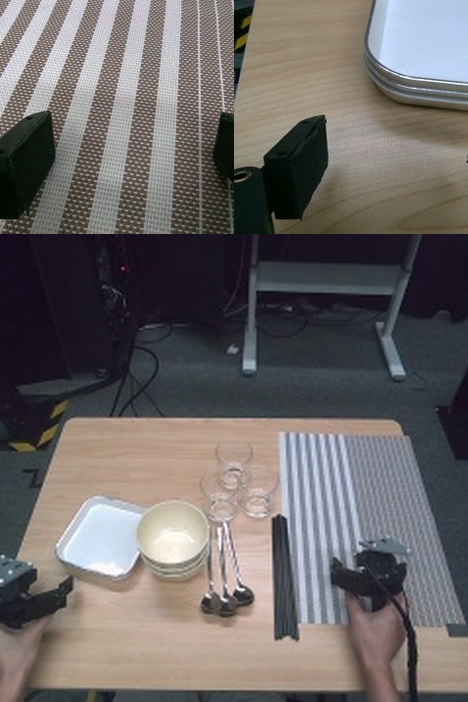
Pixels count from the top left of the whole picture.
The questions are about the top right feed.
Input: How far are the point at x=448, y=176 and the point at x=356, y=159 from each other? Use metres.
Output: I'd say 0.051 metres.
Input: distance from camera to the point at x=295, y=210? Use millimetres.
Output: The point at x=295, y=210 sits about 71 millimetres away.
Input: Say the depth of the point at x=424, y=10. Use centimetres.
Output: 17.6 centimetres from the camera.
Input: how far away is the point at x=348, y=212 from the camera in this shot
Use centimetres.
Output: Estimated at 10.5 centimetres.
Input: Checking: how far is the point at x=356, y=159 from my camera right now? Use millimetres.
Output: 119 millimetres or so.
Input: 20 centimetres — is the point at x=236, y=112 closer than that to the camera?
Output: Yes
